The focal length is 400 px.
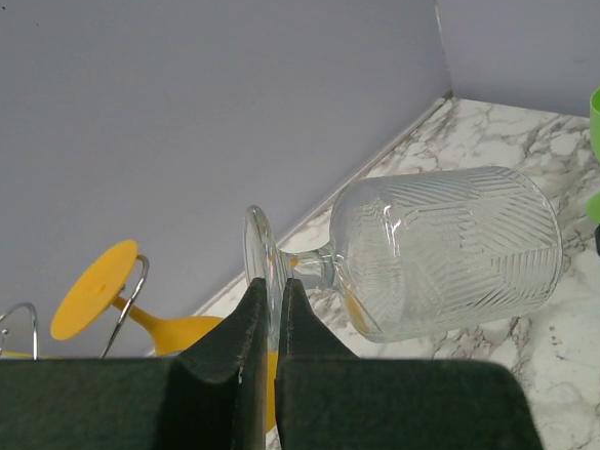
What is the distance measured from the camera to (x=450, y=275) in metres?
0.142

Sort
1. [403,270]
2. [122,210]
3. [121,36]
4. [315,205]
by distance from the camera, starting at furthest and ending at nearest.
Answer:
[315,205] → [122,210] → [121,36] → [403,270]

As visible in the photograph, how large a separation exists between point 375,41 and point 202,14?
33.2 cm

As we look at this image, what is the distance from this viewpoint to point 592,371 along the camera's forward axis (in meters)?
0.407

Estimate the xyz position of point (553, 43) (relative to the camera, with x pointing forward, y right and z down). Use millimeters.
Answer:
(669, 419, -300)

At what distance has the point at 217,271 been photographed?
720 mm

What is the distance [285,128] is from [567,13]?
1.539 feet

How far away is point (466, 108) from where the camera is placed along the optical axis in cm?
81.7

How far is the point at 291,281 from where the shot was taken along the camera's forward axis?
0.464 ft

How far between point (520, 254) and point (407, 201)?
4.6 cm

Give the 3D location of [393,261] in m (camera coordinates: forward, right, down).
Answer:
(0.142, 0.033, 0.013)

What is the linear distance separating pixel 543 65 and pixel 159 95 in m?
0.645

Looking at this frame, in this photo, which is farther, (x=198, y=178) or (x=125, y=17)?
(x=198, y=178)

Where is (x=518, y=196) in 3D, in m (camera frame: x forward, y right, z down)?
(0.154, 0.084, -0.011)

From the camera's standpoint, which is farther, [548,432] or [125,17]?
[125,17]

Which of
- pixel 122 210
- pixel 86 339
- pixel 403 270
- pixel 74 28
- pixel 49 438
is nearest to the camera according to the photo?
pixel 49 438

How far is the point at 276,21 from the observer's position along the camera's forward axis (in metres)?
0.613

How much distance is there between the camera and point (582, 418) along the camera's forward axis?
0.382 meters

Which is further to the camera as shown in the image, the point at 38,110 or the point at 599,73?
the point at 599,73

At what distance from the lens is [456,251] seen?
142 millimetres

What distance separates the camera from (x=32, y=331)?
1.877 ft

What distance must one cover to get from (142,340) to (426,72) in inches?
29.86

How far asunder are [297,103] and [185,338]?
0.503 m
